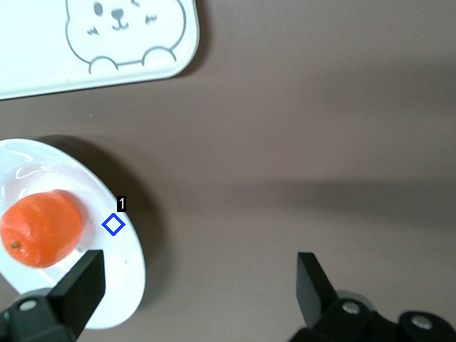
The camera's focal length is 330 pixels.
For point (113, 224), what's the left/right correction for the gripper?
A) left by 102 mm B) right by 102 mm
A)
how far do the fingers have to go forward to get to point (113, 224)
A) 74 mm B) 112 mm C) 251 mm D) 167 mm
D)
